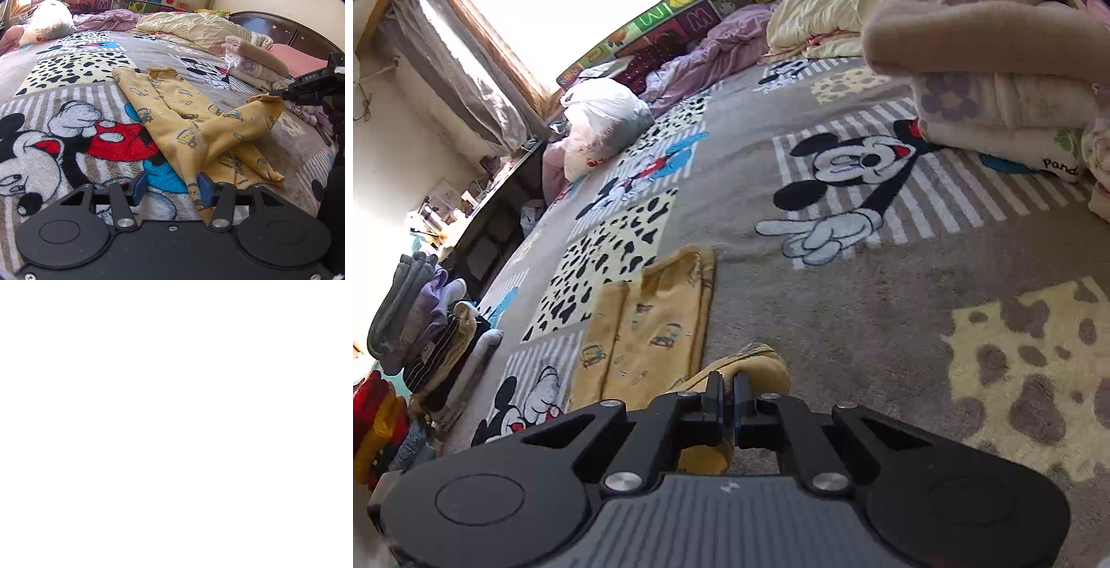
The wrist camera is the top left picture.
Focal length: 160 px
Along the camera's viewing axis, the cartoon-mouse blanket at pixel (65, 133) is 167 millimeters out.
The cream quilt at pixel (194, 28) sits 795 millimeters from the camera.
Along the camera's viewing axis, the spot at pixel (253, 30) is 1052 millimeters out.
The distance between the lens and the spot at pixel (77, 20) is 764 millimeters.
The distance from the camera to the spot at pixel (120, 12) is 966 millimeters.
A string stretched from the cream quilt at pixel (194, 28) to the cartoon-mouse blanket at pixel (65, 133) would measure 947 millimeters.
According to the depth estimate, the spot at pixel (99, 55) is 418 millimeters from the camera.
